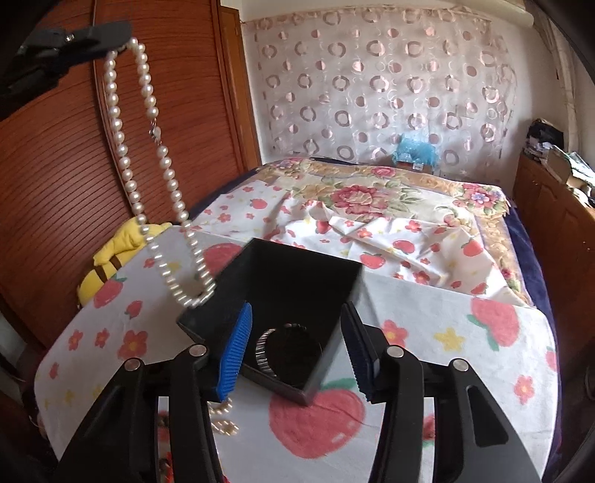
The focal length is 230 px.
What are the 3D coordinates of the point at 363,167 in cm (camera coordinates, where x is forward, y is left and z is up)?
(123.0, -39.0, 48.0)

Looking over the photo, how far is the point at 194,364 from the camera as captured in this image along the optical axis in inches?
2.55

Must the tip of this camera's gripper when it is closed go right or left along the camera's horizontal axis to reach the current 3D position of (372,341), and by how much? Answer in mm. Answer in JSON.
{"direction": "right", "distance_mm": 29}

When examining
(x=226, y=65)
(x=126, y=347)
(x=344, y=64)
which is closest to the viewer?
(x=126, y=347)

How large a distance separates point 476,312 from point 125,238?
2.527 feet

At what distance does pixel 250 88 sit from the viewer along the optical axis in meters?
1.81

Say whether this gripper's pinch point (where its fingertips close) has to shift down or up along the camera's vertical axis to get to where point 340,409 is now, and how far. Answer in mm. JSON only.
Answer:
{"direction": "down", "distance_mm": 95}

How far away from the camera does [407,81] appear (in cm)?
125.7

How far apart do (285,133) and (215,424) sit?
2.26 meters

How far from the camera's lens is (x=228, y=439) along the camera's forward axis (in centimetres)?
13.8

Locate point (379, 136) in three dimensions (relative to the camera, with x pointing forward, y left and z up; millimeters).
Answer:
(1673, -698, 958)

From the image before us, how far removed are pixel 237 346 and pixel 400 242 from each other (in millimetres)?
731

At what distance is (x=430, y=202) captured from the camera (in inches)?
35.58

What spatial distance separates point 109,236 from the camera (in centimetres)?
68.2

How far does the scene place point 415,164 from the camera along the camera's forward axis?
1.51m

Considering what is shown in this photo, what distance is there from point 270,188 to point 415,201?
690 millimetres

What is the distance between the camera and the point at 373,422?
139 millimetres

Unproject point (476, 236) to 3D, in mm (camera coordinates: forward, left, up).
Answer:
(696, -709, 57)

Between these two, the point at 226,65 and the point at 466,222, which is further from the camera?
the point at 226,65

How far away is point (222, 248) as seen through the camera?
344 millimetres

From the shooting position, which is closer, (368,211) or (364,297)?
(364,297)

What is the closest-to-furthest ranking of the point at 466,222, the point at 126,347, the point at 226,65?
the point at 126,347 → the point at 466,222 → the point at 226,65

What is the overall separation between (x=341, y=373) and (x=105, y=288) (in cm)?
40.7

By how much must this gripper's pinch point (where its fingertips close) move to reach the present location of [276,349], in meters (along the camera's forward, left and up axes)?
(0.077, 0.021, -0.059)

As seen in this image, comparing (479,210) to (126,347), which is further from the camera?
(479,210)

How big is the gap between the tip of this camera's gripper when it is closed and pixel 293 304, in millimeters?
119

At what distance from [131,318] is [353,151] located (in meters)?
2.02
